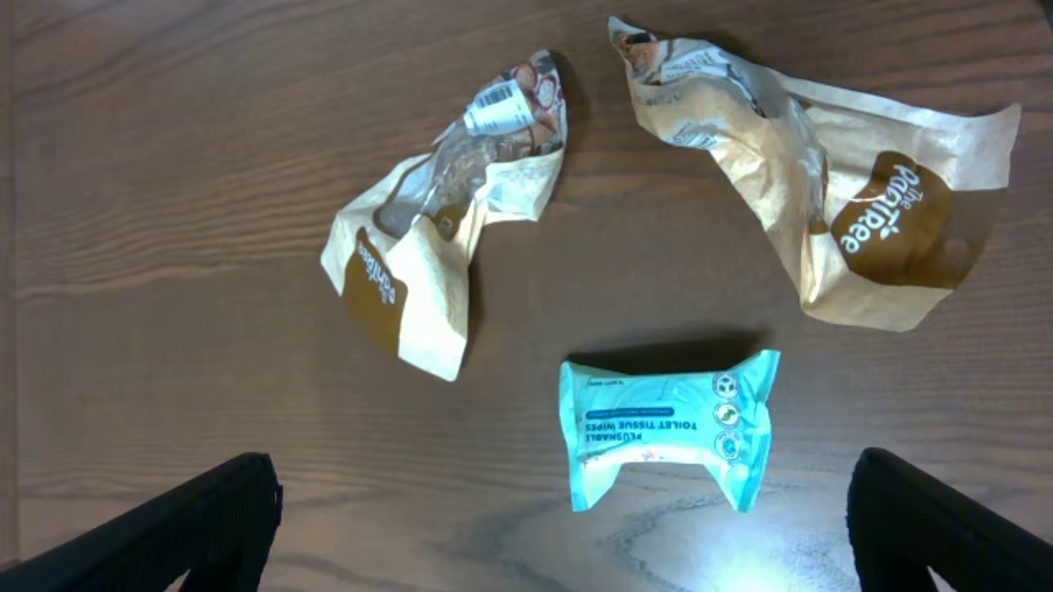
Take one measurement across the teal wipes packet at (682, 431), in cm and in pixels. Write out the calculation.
Actual size ≈ 11.2 cm
Edge pixels: (563, 431), (770, 431)
Size in the image = 770 - 563 = 207 px
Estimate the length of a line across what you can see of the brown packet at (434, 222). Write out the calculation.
Actual size ≈ 20.3 cm
Edge pixels: (374, 339), (515, 67)
Size in the image = √((515 - 374)² + (339 - 67)²) = 306 px
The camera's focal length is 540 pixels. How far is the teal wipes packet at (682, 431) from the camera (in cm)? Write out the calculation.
Distance = focal length · actual size / size in the image = 540 · 11.2 / 207 = 29.2 cm
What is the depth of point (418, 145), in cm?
39.1
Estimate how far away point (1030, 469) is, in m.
0.267
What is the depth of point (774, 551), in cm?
30.3
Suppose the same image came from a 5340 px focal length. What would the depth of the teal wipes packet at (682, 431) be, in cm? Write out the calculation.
Distance = focal length · actual size / size in the image = 5340 · 11.2 / 207 = 288.9 cm
